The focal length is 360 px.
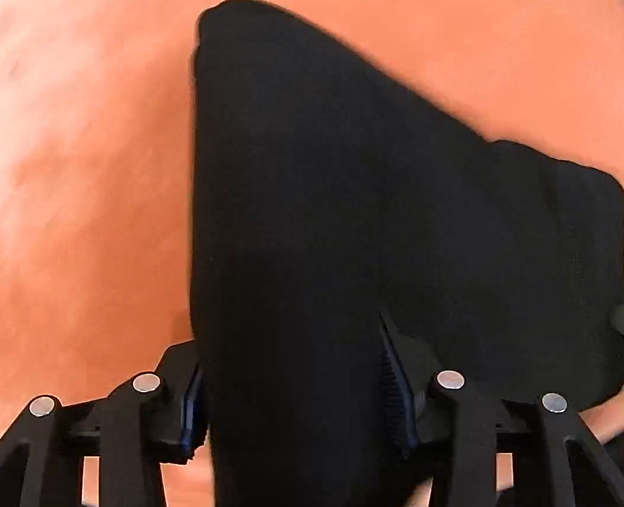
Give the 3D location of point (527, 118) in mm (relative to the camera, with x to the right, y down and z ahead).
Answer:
(199, -118, 272)

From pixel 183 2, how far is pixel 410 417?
316mm

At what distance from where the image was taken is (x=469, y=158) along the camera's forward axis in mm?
227

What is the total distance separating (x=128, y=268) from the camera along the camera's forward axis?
0.582 feet

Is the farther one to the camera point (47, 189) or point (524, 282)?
point (524, 282)

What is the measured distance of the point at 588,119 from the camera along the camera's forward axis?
0.30 m

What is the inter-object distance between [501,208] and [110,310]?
0.25m

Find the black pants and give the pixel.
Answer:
[352,209]

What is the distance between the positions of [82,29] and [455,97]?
0.31 m

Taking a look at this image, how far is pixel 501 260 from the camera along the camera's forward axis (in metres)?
0.21

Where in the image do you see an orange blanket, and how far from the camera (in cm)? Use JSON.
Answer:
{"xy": [29, 178], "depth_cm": 17.4}

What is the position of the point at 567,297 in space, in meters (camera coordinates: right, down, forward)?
(0.189, 0.036, 0.220)

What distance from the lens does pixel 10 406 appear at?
0.460 feet

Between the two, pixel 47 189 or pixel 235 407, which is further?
pixel 47 189

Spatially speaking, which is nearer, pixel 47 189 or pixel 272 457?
pixel 272 457

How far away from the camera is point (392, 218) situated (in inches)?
7.60

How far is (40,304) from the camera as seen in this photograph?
0.524 ft

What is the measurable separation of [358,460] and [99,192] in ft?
0.62

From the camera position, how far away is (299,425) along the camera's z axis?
0.292 feet
